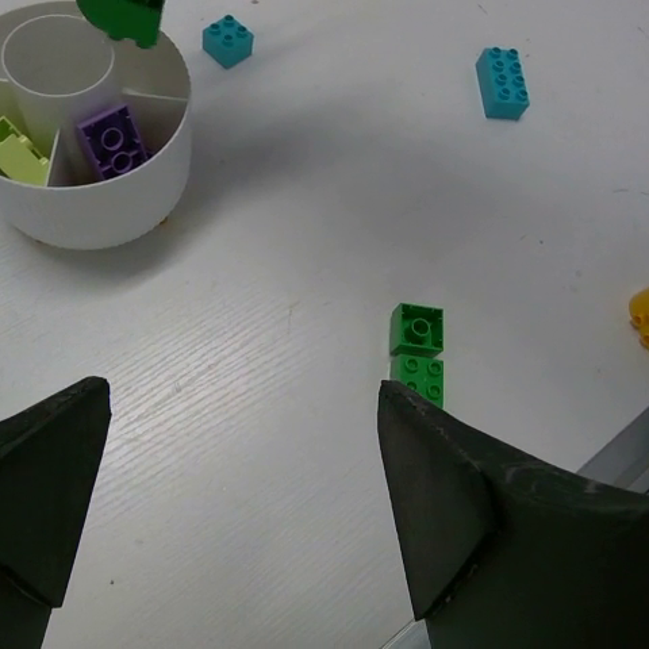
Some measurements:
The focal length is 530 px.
### Would the gripper's fingertips be short of the purple brick at (110, 135) after a 40 centimeters push forward?
no

### Are the fingertips left or right of the purple brick at (110, 135) from this viewpoint?
right

### If the bright green lego at (415, 325) stays put, must the gripper move to the right to align with it?
yes

### Is the robot hand farther left than the round white divided dish at (37, 68)?
no

### If the gripper moves 6.5 centimeters forward, will its fingertips undershoot the bright green lego at (415, 325)?
yes

### which way does the bright green lego at (415, 325) move in the image to get to the purple brick at (110, 135), up or down?
up

### Tell me whether the bright green lego at (415, 325) needs to go down or up in the image to reach the round white divided dish at (37, 68).
up

